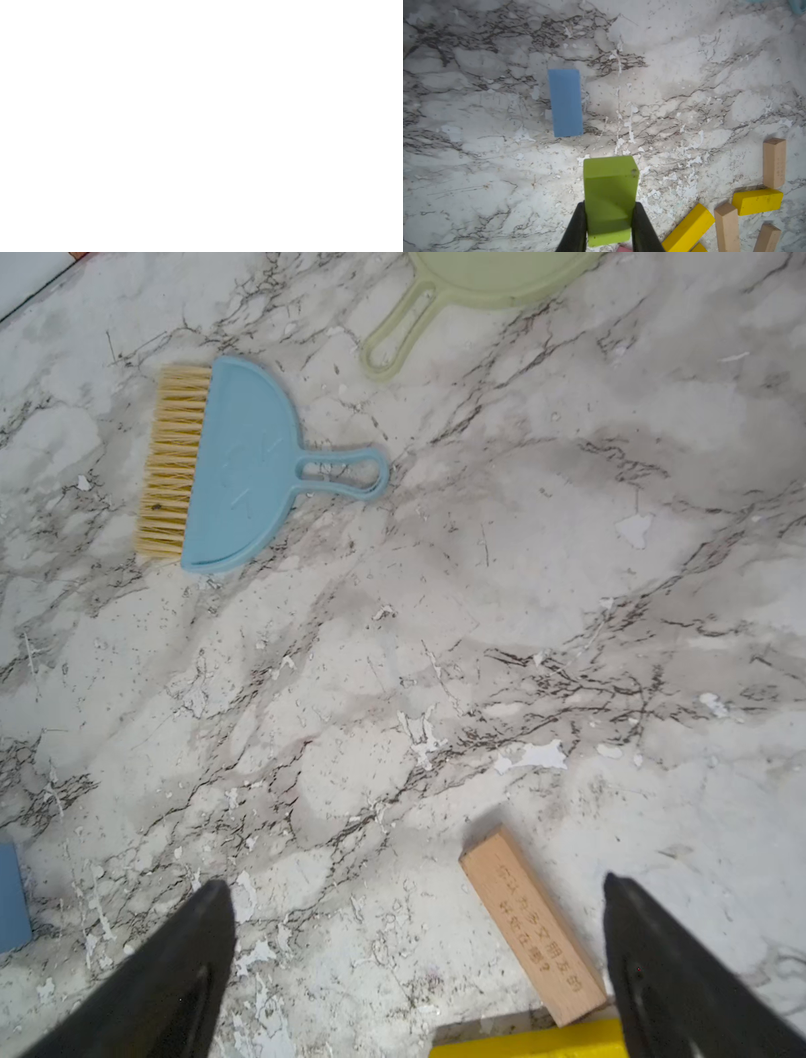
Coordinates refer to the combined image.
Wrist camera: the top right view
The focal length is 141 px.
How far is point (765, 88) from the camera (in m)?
0.212
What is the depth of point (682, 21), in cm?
16.4
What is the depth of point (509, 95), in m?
0.137
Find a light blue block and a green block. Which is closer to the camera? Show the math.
Light blue block: at (565, 103), depth ≈ 13.5 cm
Green block: at (610, 192), depth ≈ 7.6 cm
Compare the depths: 7.6 < 13.5
Answer: green block
